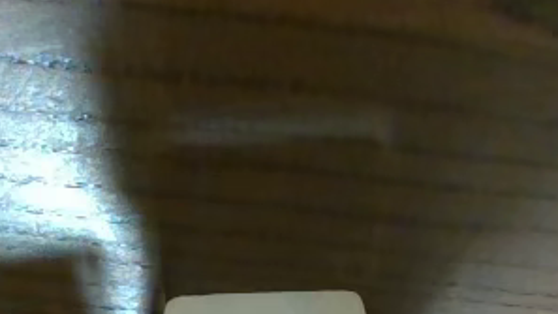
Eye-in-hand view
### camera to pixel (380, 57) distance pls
about 7.7 centimeters

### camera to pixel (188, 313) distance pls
about 8.7 centimeters

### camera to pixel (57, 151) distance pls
about 8.0 centimeters

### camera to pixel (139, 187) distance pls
about 8.3 centimeters

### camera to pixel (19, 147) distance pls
about 8.0 centimeters

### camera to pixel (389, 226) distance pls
about 8.8 centimeters

